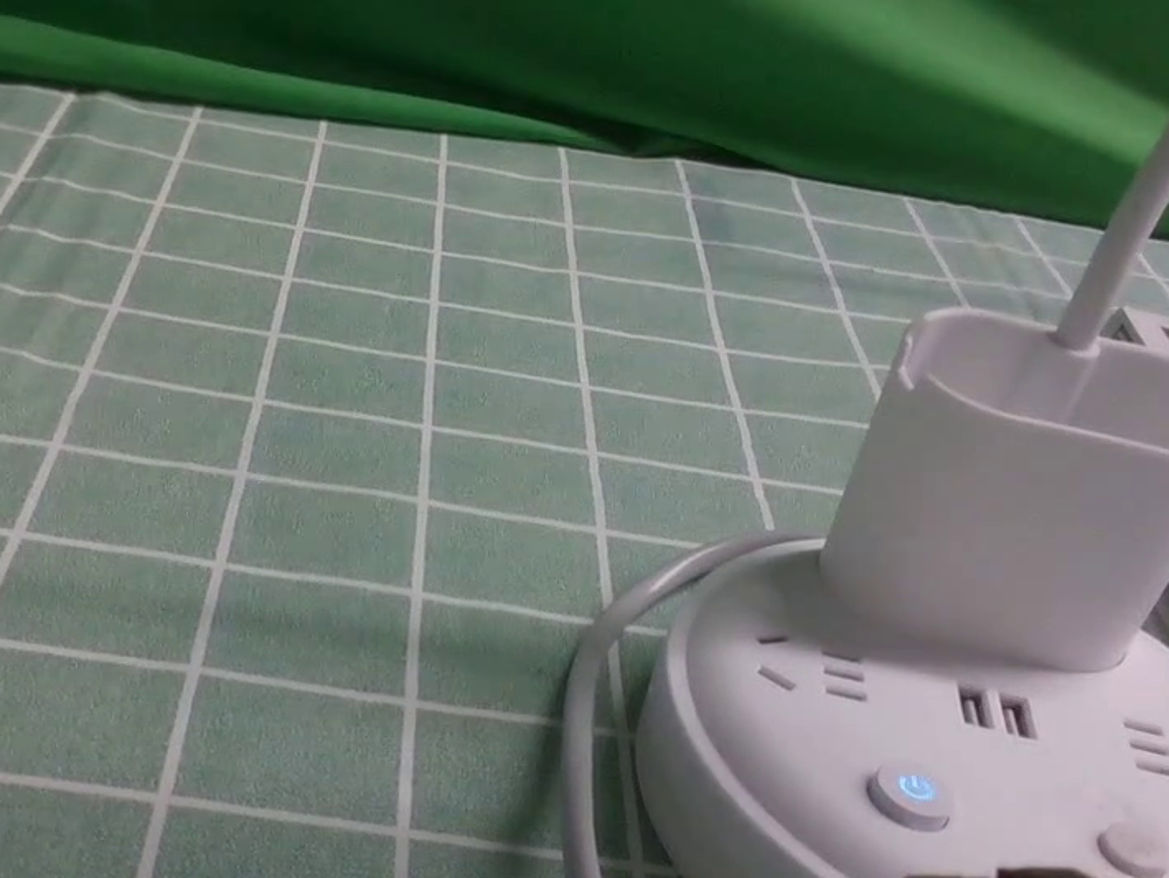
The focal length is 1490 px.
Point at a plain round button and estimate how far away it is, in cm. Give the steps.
Position in the image: (909, 794)
Edges: (870, 776), (948, 815)
Apparent span = sqrt((948 - 870)**2 + (815 - 776)**2) = 87 px
Real span ~ 1.5 cm
Distance from the camera = focal length * real span / apparent span = 1490 * 1.5 / 87 = 25.7 cm
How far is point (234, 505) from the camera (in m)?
0.381
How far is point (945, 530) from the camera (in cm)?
30.9
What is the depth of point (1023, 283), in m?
0.571
